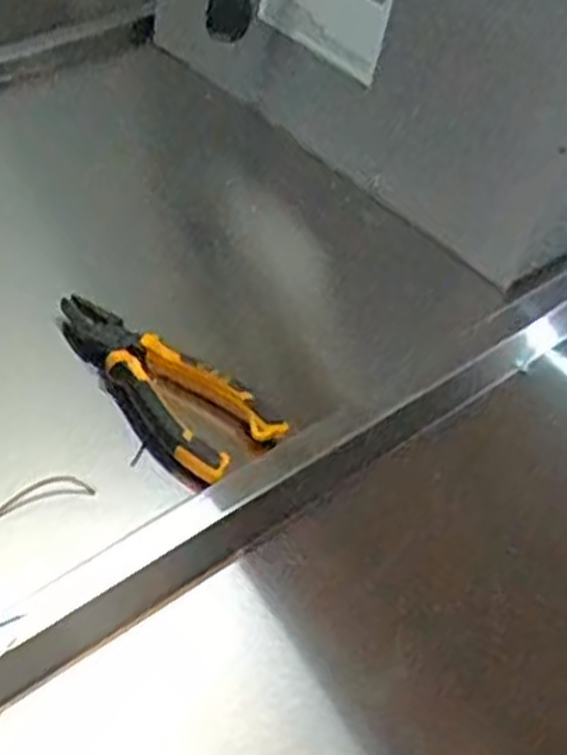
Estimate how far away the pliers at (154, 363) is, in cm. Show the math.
Edge pixels: (60, 307), (284, 439)
Real size parallel to the image plane ≈ 15.8 cm
Apparent size = √((284 - 60)² + (439 - 307)²) = 260 px
Focal length ≈ 910 px
Distance from the camera = focal length × real size / apparent size = 910 × 15.8 / 260 = 55.3 cm
